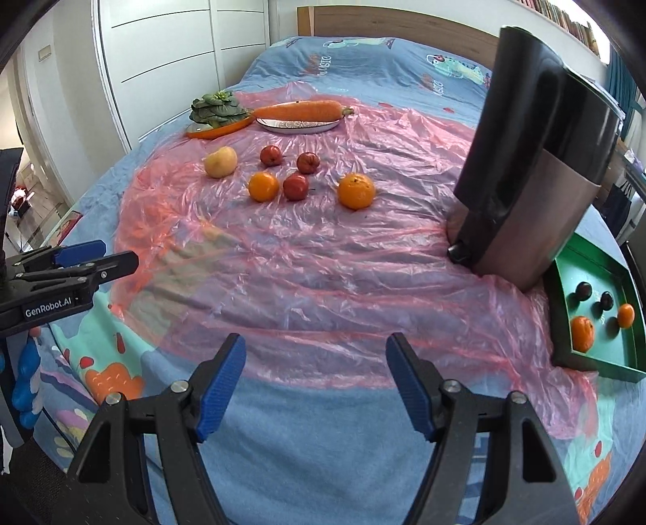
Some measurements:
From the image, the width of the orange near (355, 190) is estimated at 4.3 centimetres.
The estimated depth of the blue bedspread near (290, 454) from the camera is 13.4 centimetres.
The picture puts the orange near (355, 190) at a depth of 26.8 centimetres.
